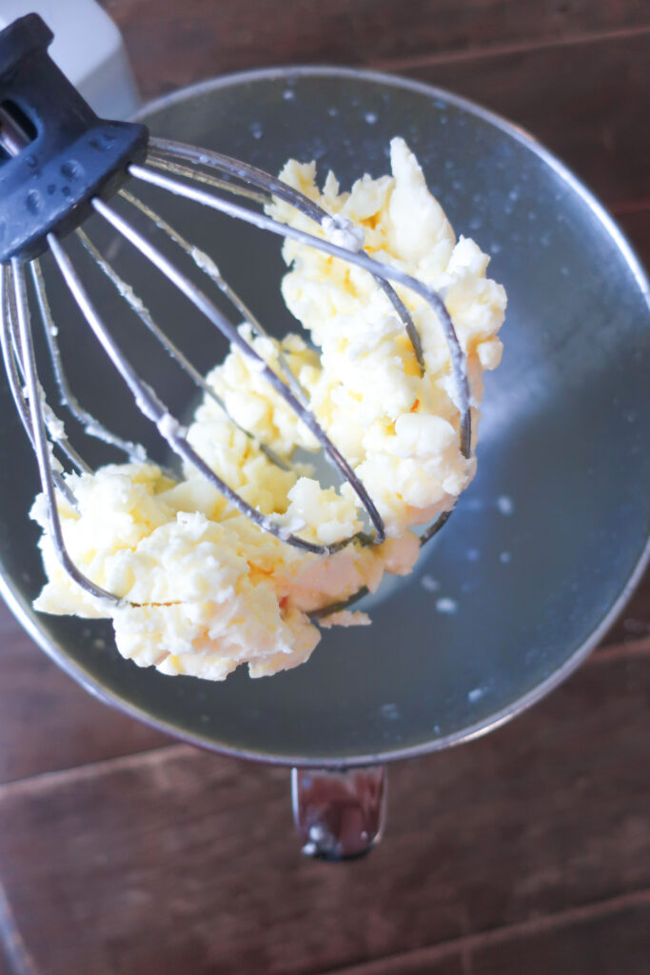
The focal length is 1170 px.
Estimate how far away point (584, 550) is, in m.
0.388
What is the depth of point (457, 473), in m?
0.321
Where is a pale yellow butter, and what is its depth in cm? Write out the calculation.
Pixel: (360, 407)
Edge pixels: (137, 661), (453, 236)
Apparent size = √((453 - 137)² + (661 - 236)²) = 530 px
Physical size ≈ 15.0 cm
Depth = focal length × physical size / apparent size = 1170 × 15.0 / 530 = 33.1 cm
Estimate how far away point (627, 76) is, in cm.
45.4
